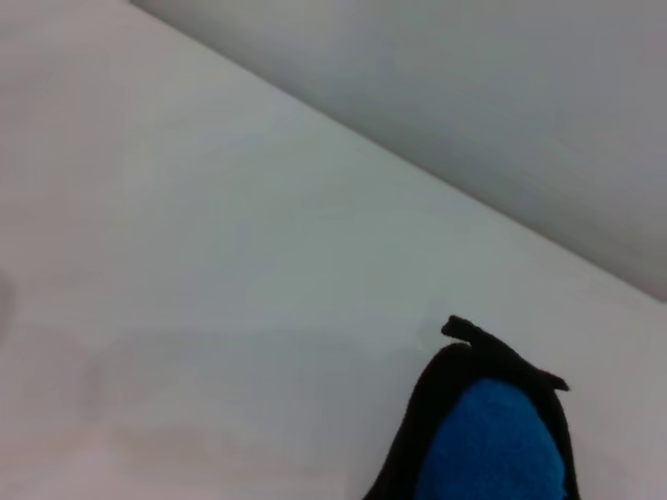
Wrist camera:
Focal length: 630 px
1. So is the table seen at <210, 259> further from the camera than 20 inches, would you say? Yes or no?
no
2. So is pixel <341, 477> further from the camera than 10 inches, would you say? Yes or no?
no
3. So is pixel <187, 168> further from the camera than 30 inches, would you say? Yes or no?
no
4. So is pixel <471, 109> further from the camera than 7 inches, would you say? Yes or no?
yes
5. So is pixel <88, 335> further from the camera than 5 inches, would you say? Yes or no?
yes
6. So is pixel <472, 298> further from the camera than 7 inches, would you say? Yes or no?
yes
